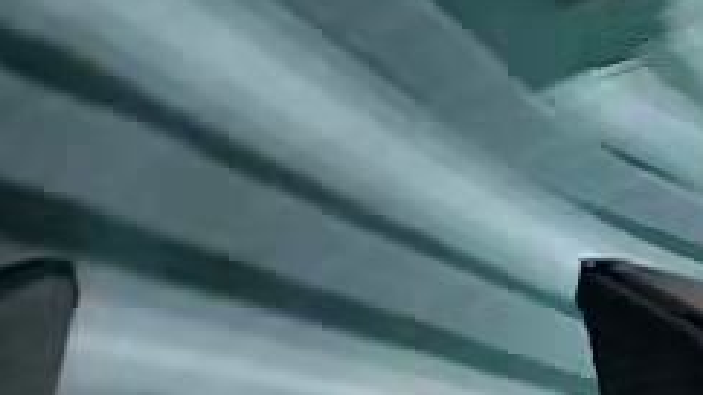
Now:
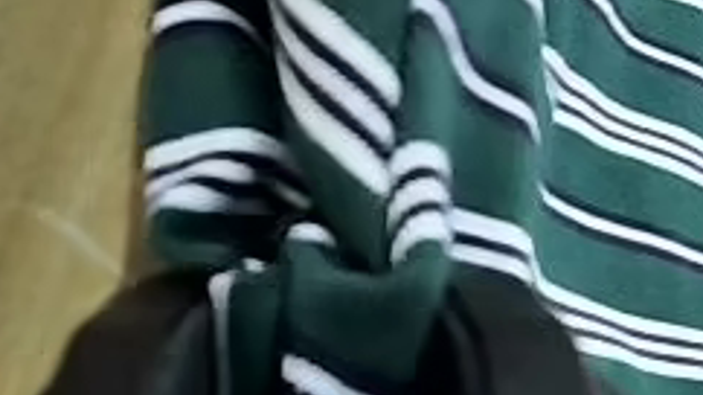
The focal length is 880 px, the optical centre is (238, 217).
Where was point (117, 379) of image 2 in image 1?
on the gripper
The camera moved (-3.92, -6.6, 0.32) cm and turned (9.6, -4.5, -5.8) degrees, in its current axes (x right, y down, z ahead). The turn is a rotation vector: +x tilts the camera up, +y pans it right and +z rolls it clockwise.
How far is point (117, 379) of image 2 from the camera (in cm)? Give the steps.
In image 1: it moves with the camera, so can't triangulate
Depth ≈ 7.3 cm
